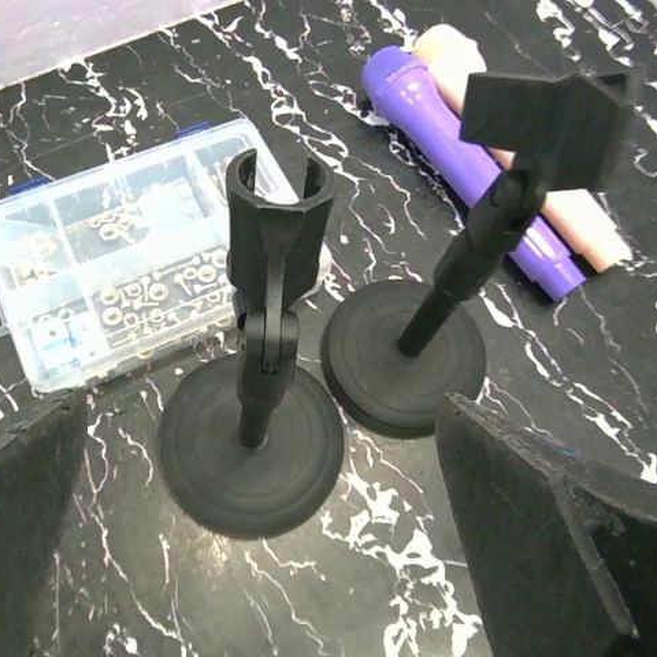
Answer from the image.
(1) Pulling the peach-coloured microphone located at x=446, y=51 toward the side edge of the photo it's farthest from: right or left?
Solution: left
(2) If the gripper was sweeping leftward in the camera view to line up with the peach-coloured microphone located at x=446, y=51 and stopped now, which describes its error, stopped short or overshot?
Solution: overshot
